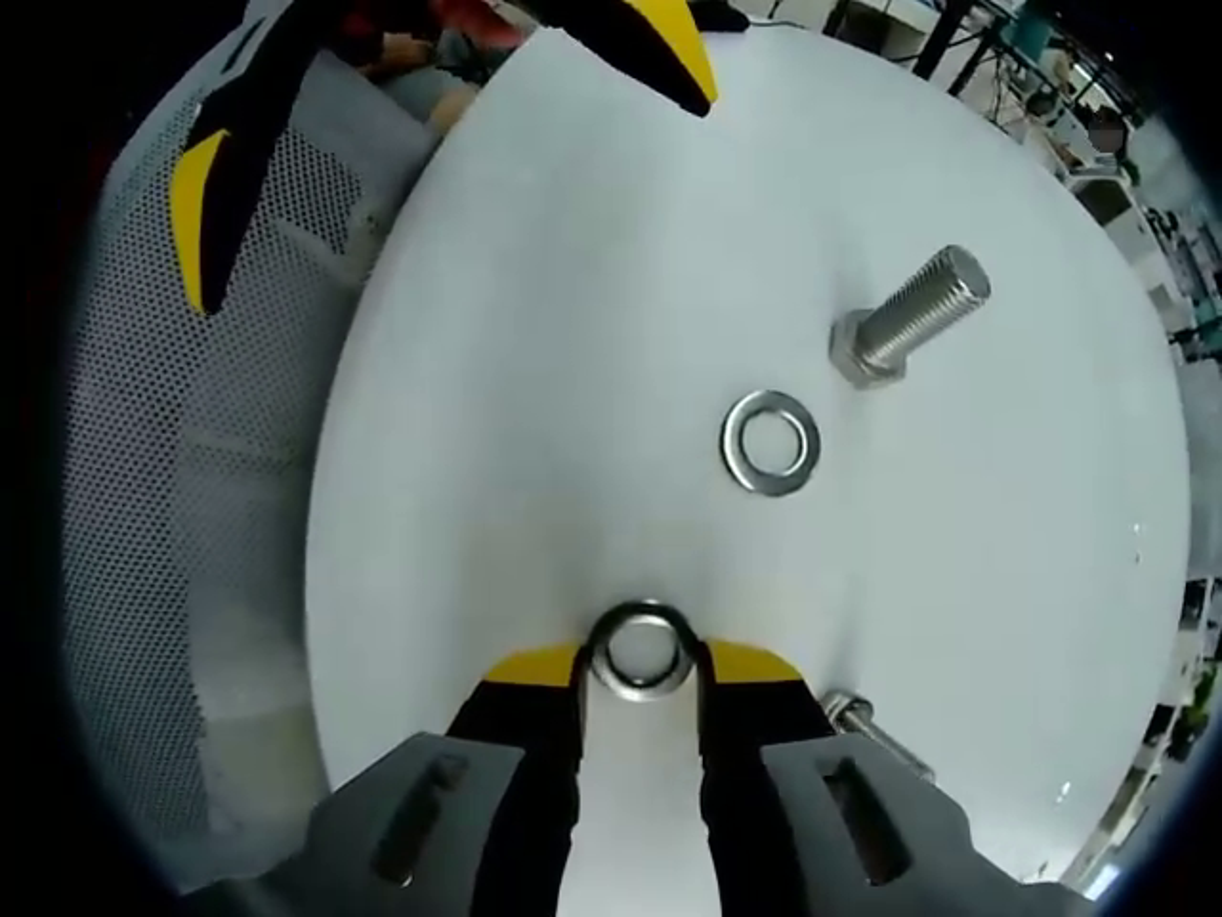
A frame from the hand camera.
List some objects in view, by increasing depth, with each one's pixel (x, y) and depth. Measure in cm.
silver hex bolt: [848, 711]; 10.6 cm
silver hex bolt: [869, 348]; 11.6 cm

